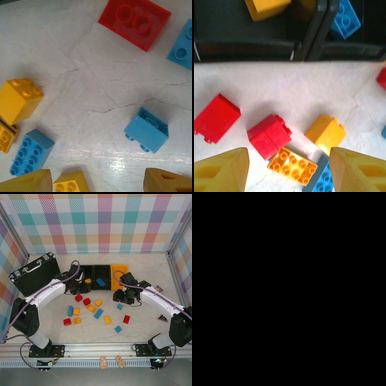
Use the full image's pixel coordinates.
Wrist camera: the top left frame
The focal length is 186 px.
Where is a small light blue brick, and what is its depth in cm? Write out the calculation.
Location: (146, 129)
Edges: (131, 119), (163, 143)
Size in the image = sqrt((163 - 131)^2 + (143 - 119)^2) = 40 px
Actual size: about 3.2 cm
Depth = focal length * actual size / size in the image = 186 * 3.2 / 40 = 14.9 cm
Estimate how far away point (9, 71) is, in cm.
22.4
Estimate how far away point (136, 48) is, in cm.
16.8
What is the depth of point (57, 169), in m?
0.233
